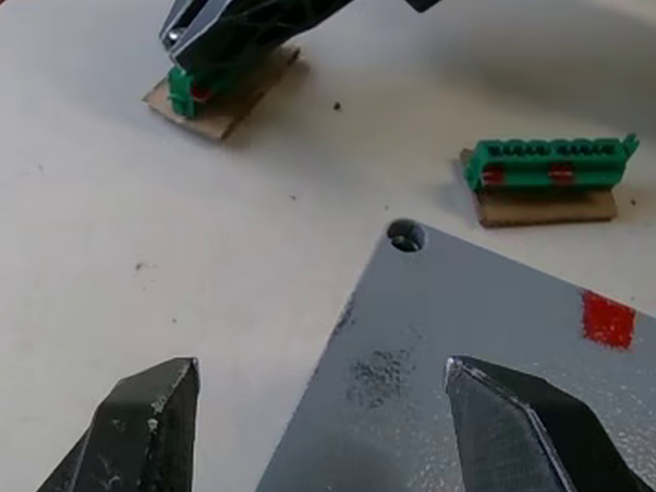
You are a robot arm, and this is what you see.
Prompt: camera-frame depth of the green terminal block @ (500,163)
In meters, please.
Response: 0.205 m

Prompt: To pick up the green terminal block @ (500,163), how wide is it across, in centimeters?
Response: 1.3 cm

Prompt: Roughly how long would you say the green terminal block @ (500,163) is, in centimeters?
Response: 4.6 cm

